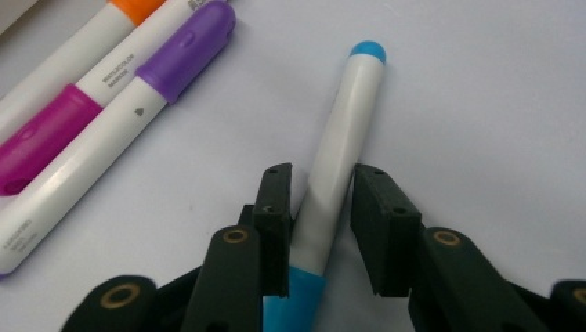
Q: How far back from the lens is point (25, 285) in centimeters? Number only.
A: 10.8
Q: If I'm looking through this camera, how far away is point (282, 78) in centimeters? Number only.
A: 12.9
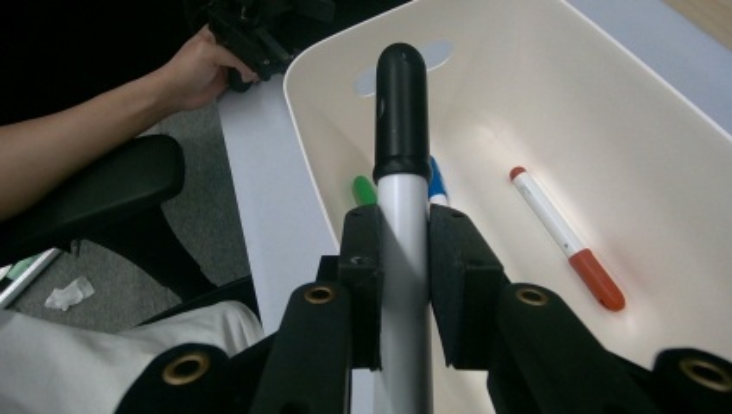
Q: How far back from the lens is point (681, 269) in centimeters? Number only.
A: 22.2
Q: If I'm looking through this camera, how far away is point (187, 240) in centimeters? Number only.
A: 121.8
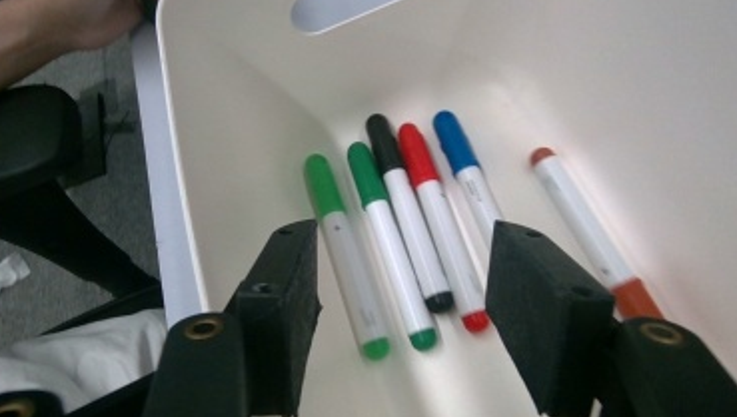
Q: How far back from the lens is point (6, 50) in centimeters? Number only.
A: 32.0
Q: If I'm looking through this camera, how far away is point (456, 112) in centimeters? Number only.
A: 28.7
